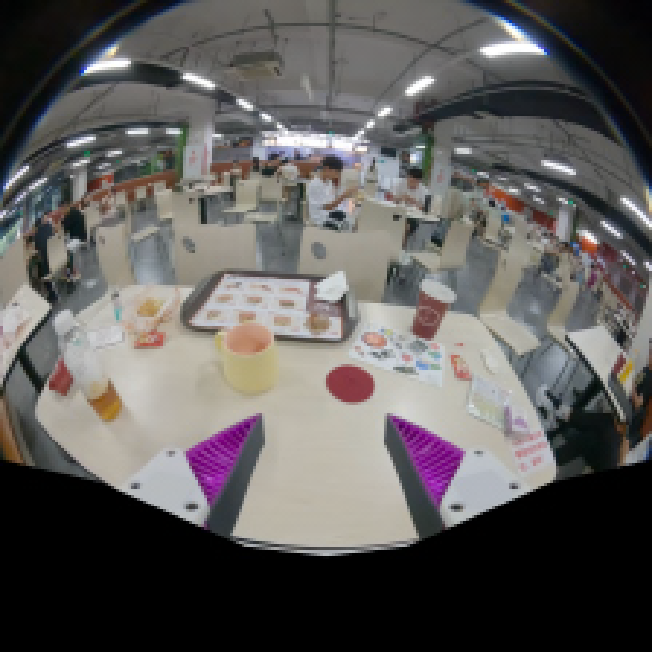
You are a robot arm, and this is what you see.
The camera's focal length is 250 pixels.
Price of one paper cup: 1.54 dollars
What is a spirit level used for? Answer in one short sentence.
It is used to check whether a surface is horizontal or vertical.
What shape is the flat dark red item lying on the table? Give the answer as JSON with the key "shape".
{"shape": "round"}
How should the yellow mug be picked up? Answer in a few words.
Grip its handle, keeping it upright.
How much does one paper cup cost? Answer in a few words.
1.54 dollars
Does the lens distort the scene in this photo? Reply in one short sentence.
Yes, it gives a strongly curved fisheye view with black borders.
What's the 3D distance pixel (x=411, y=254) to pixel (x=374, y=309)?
It's about 1717 mm.
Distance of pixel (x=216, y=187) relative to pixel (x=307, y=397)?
3142 mm
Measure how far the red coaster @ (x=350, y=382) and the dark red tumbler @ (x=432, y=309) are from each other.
256 mm or so.
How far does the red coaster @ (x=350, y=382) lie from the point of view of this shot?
Roughly 462 mm.
